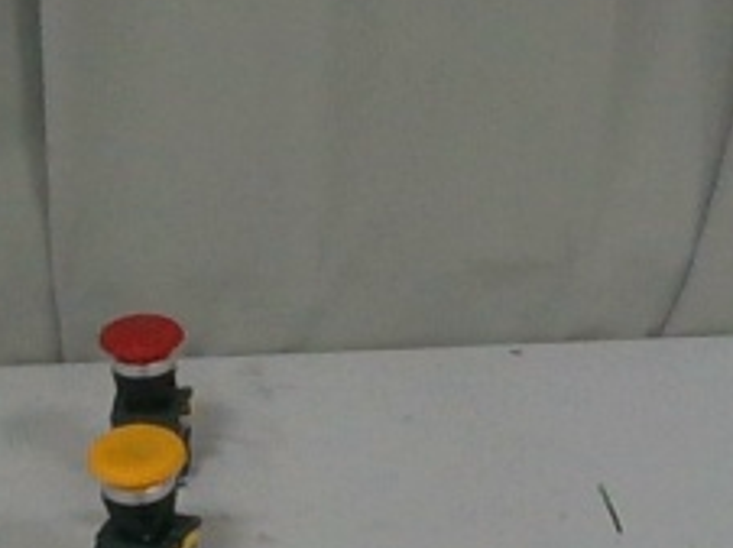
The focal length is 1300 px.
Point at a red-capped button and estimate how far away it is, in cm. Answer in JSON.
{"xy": [144, 335], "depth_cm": 58.4}
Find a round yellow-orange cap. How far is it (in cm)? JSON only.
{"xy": [134, 455], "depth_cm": 49.2}
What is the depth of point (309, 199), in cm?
65.7
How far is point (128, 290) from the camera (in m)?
0.687
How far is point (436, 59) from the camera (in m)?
0.614
